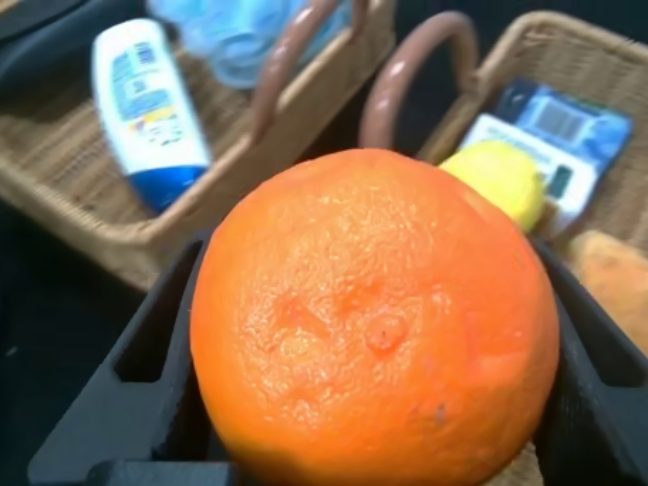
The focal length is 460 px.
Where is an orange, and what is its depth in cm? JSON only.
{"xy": [375, 343], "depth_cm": 6.8}
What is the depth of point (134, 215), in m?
0.304
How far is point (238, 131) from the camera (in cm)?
34.0
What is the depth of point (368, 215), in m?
0.076
